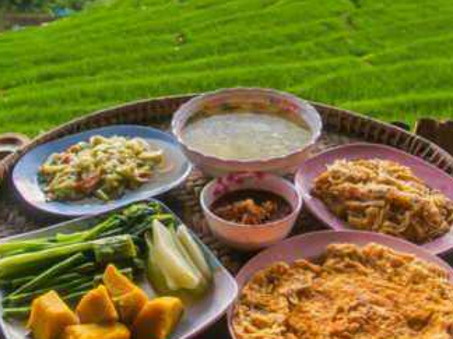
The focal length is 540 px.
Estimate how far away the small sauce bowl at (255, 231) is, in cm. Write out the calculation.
Endpoints: (199, 202), (302, 202)
Physical span ≈ 10.7 cm
Apparent span = 302 - 199 = 103 px
Depth = focal length · physical span / apparent span = 540 · 10.7 / 103 = 56.1 cm
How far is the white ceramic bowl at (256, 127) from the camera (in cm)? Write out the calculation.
Endpoints: (172, 132), (322, 129)
Physical span ≈ 18.9 cm
Apparent span = √((322 - 172)² + (132 - 129)²) = 150 px
Depth = focal length · physical span / apparent span = 540 · 18.9 / 150 = 68.0 cm
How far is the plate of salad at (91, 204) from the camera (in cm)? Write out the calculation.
Endpoints: (19, 194), (177, 145)
Physical span ≈ 20.3 cm
Apparent span = √((177 - 19)² + (194 - 145)²) = 165 px
Depth = focal length · physical span / apparent span = 540 · 20.3 / 165 = 66.4 cm
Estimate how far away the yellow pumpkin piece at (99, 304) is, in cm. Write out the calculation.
Endpoints: (76, 310), (116, 310)
Physical span ≈ 3.3 cm
Apparent span = 116 - 76 = 40 px
Depth = focal length · physical span / apparent span = 540 · 3.3 / 40 = 44.5 cm
